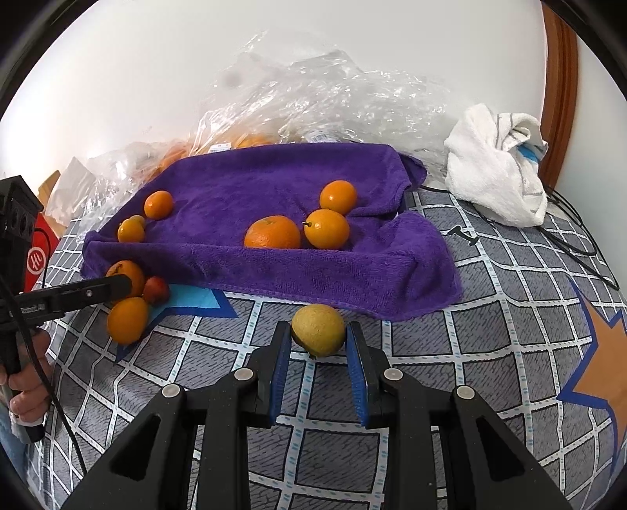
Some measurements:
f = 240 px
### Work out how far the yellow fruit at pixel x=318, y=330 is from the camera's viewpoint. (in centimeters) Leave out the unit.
10.9

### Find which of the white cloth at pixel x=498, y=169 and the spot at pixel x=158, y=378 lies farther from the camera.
white cloth at pixel x=498, y=169

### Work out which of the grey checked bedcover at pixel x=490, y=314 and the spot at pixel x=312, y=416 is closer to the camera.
spot at pixel x=312, y=416

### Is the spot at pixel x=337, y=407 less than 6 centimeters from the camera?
No

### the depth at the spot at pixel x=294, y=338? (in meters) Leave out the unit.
0.114

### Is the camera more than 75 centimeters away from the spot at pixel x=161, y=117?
No

